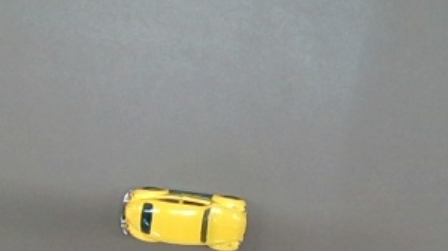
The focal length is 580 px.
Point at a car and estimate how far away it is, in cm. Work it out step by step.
Position in the image: (182, 218)
Endpoints: (123, 211), (246, 226)
Apparent size = sqrt((246 - 123)^2 + (226 - 211)^2) = 124 px
Real size: about 10.6 cm
Distance = focal length * real size / apparent size = 580 * 10.6 / 124 = 49.6 cm
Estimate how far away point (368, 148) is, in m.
0.513
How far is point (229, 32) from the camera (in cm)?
49.6
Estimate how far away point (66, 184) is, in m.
0.514
